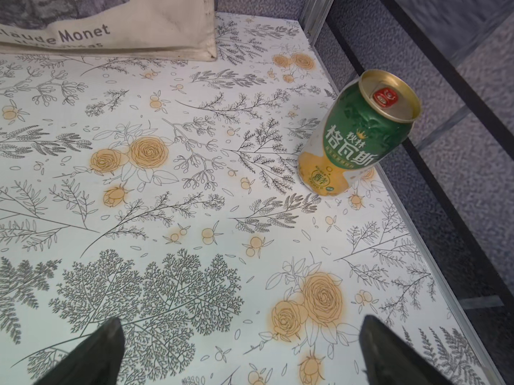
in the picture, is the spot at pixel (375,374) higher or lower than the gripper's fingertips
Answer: lower
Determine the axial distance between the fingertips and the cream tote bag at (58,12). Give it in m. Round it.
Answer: 0.21 metres
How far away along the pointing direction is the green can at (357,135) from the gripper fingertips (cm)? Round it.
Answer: 13 centimetres
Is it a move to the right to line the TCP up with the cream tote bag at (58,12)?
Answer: no
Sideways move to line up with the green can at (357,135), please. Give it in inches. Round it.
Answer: 4 inches to the right
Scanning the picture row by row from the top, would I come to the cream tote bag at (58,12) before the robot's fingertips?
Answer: yes
